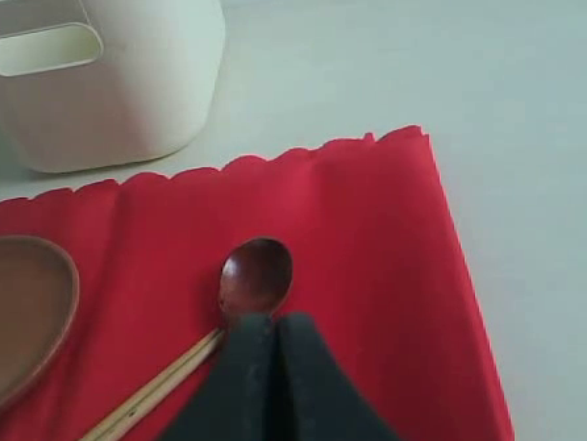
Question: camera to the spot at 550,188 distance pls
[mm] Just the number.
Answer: 376

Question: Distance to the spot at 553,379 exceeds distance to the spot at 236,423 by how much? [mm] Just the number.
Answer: 208

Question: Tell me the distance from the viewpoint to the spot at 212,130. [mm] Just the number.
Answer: 494

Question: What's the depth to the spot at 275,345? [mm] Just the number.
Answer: 103

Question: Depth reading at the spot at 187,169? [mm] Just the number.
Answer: 464

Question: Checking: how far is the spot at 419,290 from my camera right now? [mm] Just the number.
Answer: 329

